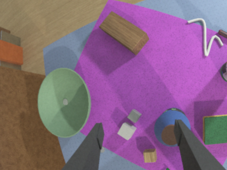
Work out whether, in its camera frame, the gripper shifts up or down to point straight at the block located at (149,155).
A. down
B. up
A.
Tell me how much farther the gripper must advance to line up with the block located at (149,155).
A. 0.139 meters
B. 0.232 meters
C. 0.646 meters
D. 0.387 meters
A.
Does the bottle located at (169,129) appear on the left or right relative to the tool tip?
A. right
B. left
A.
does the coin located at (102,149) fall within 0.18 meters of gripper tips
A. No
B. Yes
A.
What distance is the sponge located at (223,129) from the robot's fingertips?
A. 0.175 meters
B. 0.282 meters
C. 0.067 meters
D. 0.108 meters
B.
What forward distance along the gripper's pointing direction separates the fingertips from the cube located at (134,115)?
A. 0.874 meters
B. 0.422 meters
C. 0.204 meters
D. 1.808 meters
C.
